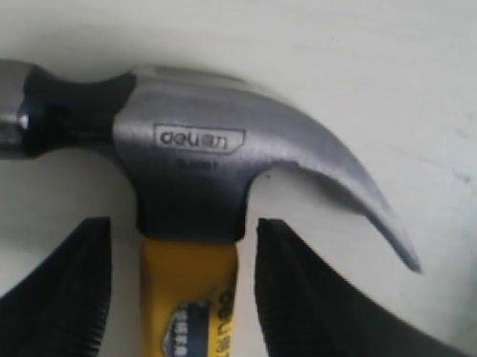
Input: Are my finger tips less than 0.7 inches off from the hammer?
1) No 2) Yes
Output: 1)
